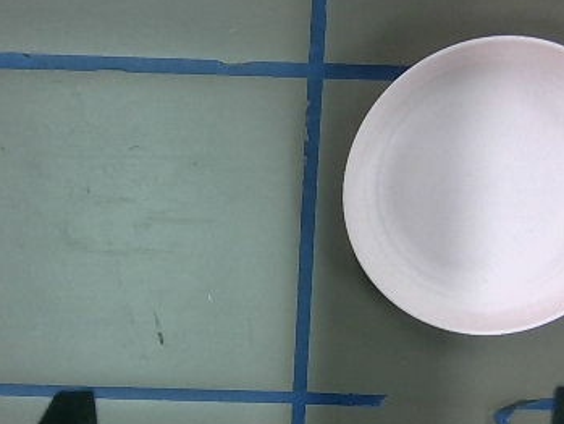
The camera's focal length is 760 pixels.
In the actual world, point (214, 296) is how far from point (312, 241)? Answer in centimetres. Number only.
Answer: 8.0
Please compute the straight-line distance between point (146, 290) and point (60, 183). Answer in centimetres. Number only.
Answer: 9.4
What's the depth of point (341, 173) in this frame? Answer in centimetres. Number only.
Answer: 51.0
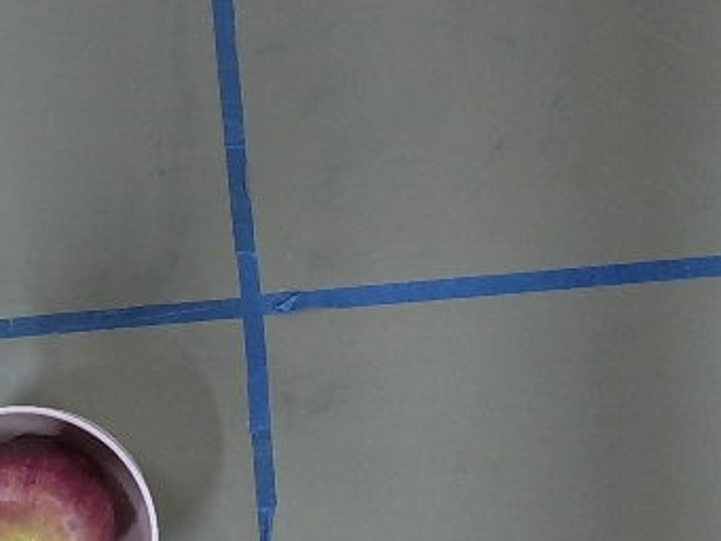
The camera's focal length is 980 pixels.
In the actual world, point (643, 265) is how far from point (447, 377)? Answer in centimetres. Number only.
Answer: 10.6
Please compute the straight-line distance between point (664, 417) and point (208, 398). Answer in centimetres. Number only.
Answer: 22.2
What's the depth of point (664, 417) in this frame? Answer in centimetres. Number only.
Answer: 49.0
